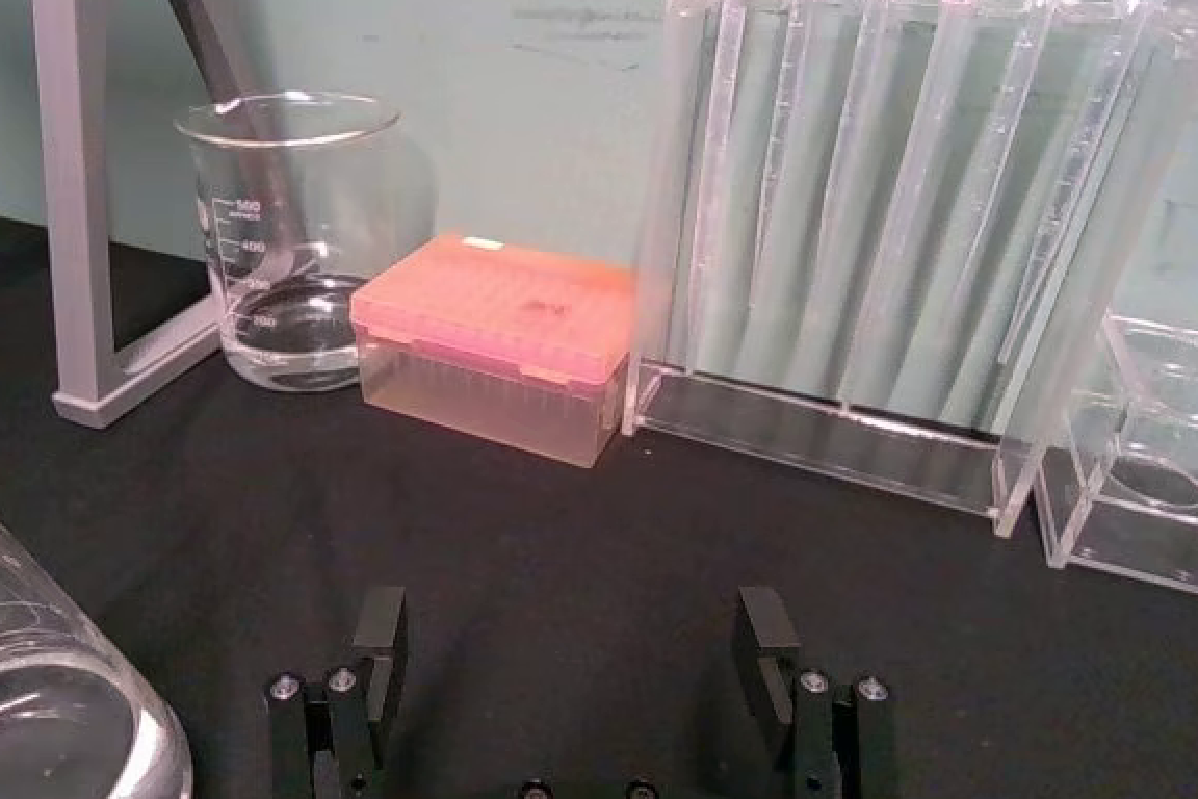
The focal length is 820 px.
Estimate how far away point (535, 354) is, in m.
0.32
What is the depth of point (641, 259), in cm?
35.9
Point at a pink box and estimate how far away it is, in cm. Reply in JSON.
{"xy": [489, 340], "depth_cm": 32.9}
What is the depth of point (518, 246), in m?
0.41
